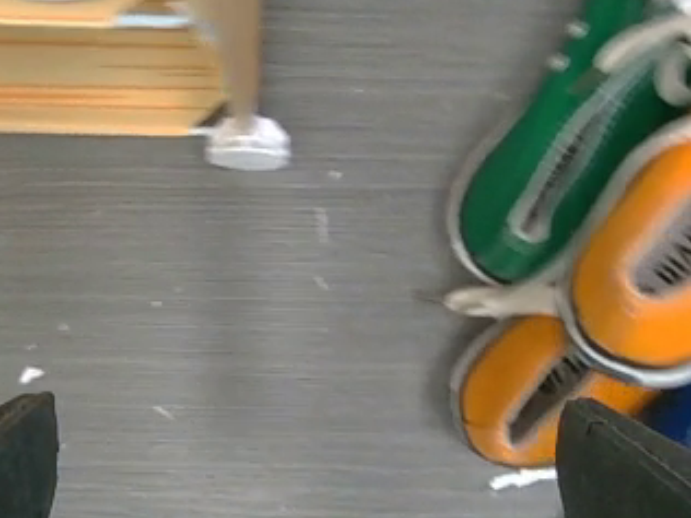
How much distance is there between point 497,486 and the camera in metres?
0.395

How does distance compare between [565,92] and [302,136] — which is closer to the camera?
[565,92]

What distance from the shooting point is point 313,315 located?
1.317ft

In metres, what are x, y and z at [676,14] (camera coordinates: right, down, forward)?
(0.130, -0.096, 0.347)

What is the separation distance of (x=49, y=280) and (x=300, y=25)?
0.170 meters

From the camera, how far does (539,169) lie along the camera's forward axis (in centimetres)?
34.9

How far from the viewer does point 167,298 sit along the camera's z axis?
15.76 inches

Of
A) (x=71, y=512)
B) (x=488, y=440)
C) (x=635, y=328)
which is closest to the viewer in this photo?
(x=635, y=328)

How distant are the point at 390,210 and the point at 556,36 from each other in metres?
0.116

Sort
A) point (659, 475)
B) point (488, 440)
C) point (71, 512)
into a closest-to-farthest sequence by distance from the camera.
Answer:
point (659, 475) → point (488, 440) → point (71, 512)

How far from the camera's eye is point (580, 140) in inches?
13.79

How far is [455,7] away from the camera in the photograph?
418 mm

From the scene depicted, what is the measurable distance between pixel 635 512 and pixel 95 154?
0.343 meters

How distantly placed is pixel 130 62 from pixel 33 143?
0.202 feet

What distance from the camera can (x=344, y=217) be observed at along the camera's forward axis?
0.407 meters

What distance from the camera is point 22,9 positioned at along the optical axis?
0.257 metres

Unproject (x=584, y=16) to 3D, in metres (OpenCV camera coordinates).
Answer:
(0.103, -0.104, 0.381)

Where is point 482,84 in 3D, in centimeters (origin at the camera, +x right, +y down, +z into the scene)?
(6.4, -8.2, 41.5)

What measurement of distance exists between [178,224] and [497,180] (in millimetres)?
148

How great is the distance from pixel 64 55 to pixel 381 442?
230mm

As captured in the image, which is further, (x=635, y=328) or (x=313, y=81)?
(x=313, y=81)

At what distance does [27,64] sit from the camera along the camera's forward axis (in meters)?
0.394

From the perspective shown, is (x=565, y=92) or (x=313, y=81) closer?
(x=565, y=92)
